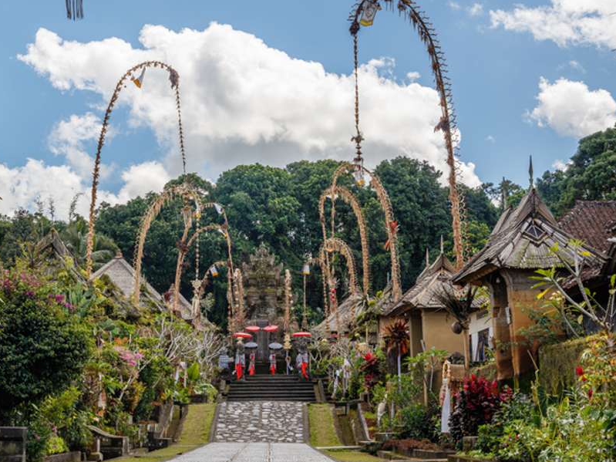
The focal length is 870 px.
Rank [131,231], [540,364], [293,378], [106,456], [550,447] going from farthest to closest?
[131,231] → [293,378] → [106,456] → [540,364] → [550,447]

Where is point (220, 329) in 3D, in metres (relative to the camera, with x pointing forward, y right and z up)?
(48.47, -4.92, -5.51)

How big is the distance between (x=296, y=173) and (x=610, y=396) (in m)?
68.9

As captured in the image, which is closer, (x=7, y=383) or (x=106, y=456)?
(x=7, y=383)

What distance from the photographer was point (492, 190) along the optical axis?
247ft

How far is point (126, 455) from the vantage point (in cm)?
1808

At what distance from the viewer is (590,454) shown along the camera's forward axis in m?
8.63

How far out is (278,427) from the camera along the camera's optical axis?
26987 mm

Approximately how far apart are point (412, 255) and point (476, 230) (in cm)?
533

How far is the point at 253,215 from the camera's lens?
67960 millimetres

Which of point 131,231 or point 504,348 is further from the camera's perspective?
point 131,231

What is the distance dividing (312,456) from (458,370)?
3.41 metres

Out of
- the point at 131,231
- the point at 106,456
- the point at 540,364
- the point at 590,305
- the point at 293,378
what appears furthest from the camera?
the point at 131,231

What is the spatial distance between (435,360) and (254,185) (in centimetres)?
5113

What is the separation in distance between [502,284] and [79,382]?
26.6ft

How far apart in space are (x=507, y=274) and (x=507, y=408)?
329cm

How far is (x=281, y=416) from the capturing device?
94.9 feet

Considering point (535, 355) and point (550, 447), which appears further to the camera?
point (535, 355)

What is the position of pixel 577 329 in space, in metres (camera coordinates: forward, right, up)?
(14.34, 4.26, -1.56)

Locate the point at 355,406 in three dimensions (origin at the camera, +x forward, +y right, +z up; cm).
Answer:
(2731, 142, -540)

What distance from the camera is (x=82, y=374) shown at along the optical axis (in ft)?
47.3

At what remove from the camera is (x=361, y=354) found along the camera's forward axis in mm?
31121

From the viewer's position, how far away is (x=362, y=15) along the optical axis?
15692 millimetres
